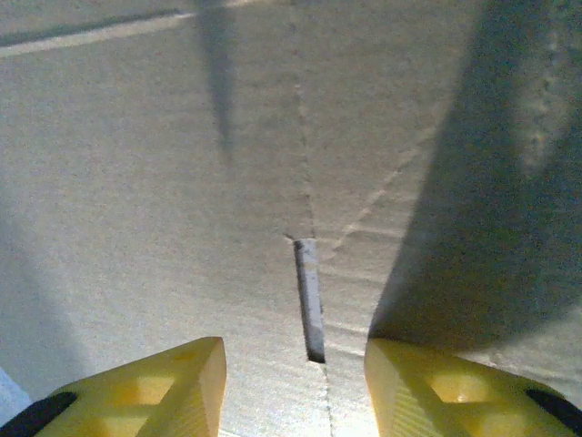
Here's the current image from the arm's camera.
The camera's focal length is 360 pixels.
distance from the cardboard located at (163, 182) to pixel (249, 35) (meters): 0.047
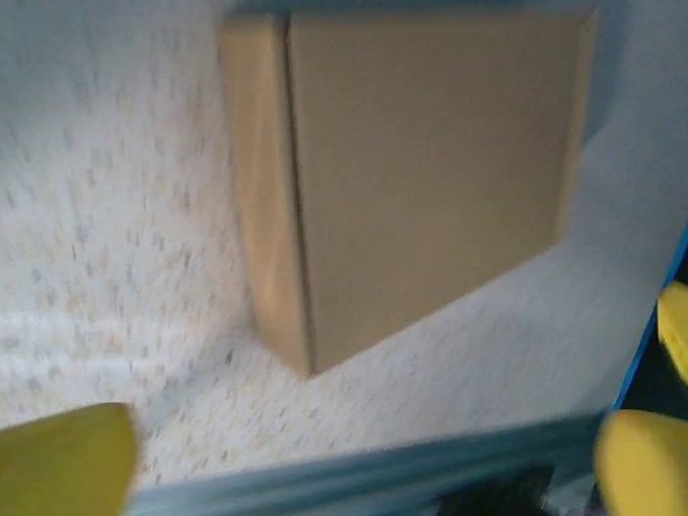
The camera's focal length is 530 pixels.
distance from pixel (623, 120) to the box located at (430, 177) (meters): 0.295
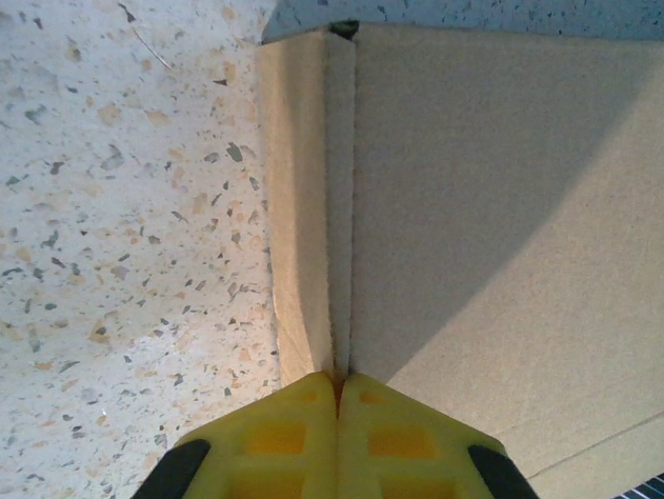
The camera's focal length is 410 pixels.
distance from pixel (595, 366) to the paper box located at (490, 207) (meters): 0.091
